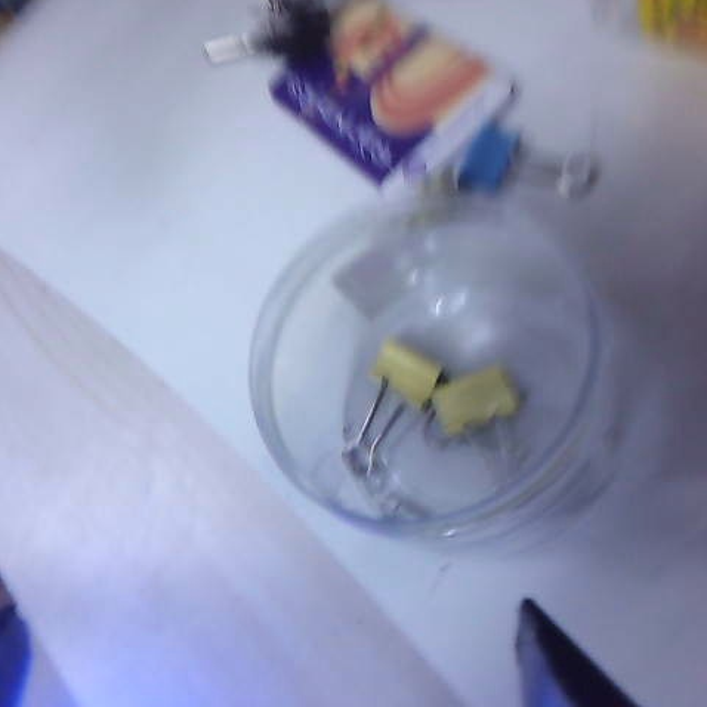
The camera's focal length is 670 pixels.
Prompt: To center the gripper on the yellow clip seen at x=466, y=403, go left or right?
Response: right

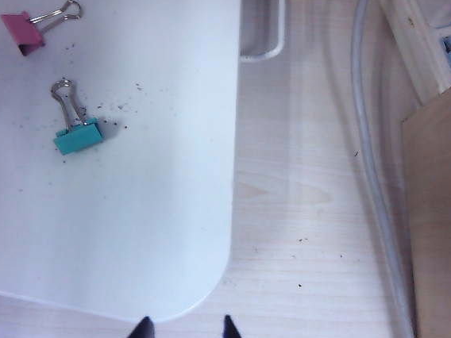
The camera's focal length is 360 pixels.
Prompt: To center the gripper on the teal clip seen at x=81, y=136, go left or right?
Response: left

